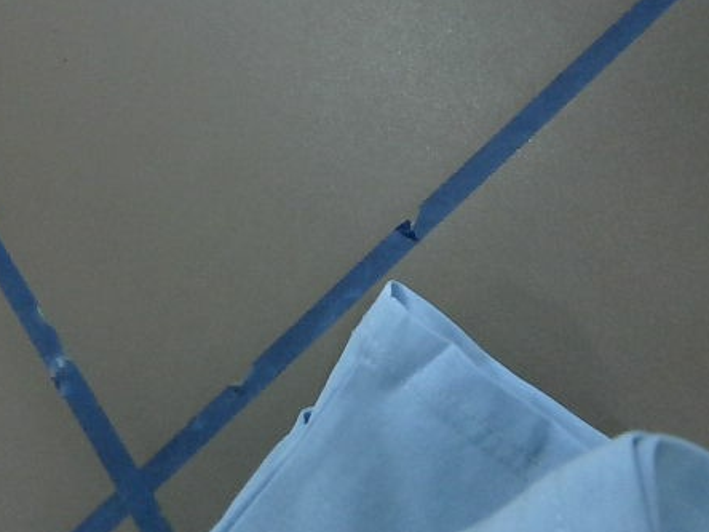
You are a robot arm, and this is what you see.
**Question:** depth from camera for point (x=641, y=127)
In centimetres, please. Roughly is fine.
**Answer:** 24

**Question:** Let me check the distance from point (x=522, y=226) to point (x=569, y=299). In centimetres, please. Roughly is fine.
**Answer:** 3

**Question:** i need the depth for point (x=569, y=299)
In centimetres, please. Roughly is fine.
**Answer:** 23

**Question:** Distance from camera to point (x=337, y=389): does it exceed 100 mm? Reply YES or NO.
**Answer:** YES

